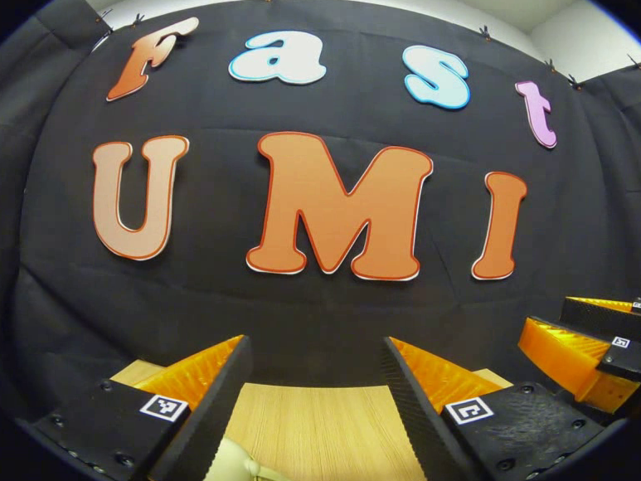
i need the depth for pixel [429, 295]
Answer in centimetres. Roughly is fine. Say it as you would aloud. Answer: fifty-six centimetres
Estimate the camera's range to pixel [419, 216]. Answer in centimetres. Roughly is fine. Say it as you would aloud. Answer: fifty-three centimetres
Along the viewing direction, how far away is pixel [508, 119] (centimetres)? Roughly is fine. Say it as you would aloud. Answer: fifty centimetres
